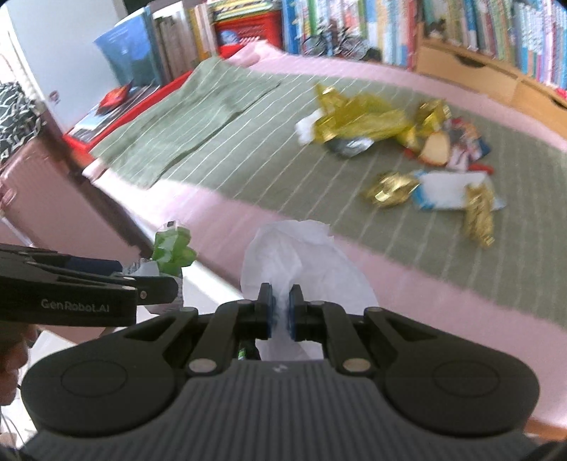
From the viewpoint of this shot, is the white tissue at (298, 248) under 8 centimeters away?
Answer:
No.
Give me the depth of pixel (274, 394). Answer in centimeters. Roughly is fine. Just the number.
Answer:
5
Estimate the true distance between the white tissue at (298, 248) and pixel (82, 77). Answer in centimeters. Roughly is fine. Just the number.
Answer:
78
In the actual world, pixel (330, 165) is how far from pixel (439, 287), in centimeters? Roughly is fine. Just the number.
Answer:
19
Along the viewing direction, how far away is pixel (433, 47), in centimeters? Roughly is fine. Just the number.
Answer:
40
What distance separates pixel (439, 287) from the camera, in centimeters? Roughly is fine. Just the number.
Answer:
20
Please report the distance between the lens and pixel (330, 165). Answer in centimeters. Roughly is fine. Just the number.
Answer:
31
